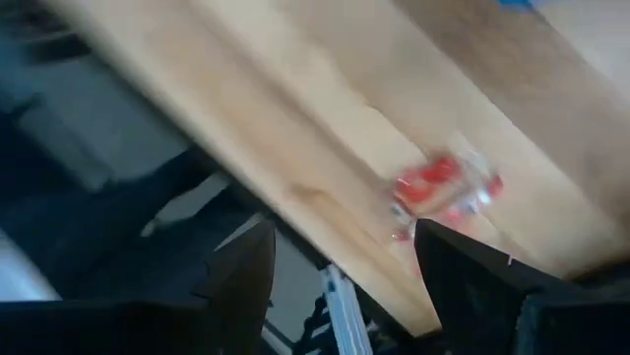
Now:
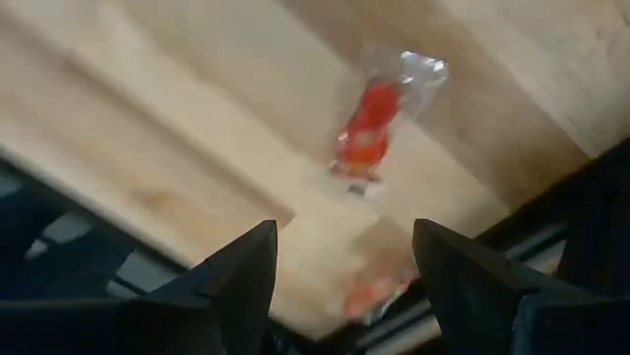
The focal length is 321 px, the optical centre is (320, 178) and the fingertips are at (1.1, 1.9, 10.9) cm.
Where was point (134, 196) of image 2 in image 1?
[294, 189]
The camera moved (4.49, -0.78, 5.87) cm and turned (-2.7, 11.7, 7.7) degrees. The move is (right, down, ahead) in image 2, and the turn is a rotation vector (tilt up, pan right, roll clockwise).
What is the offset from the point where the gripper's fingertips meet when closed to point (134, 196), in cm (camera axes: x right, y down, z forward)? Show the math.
Same point in image 1: (294, 189)
Lens distortion: small
With the camera's turn undone = (294, 189) rotated by (2.7, -11.7, -7.7) degrees = (227, 182)
Parallax in x = 227 - 134 = 93 px
Pixels from centre = 227 - 320 = -93 px
Depth = (focal length · move right - pixels from centre · move ahead) / parallax = (321 · 4.49 - (-93) · 5.87) / 93 = (1441.29 - (-545.91)) / 93 = 1987.2 / 93 = 21.4 cm
Right of the camera ≈ -12.6 cm
Down from the camera ≈ 1.2 cm
Offset = (right, down, depth) - fingertips = (-12.6, 1.2, 21.4) - (1.1, 1.9, 10.9) = (-13.7, -0.7, 10.5) cm
Would the fingertips close on that exact spot? no
